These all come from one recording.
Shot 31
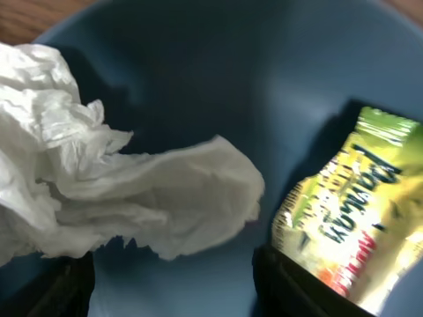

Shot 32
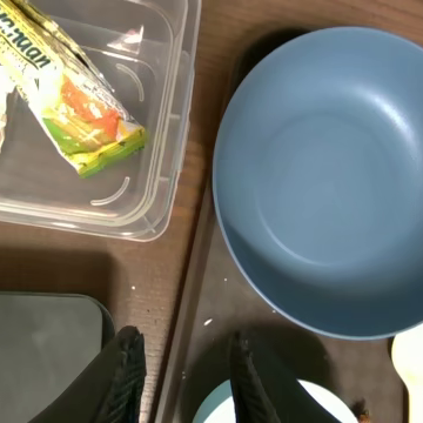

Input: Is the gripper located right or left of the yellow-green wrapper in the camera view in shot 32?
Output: Right.
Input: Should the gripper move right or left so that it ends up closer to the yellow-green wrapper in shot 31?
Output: Right.
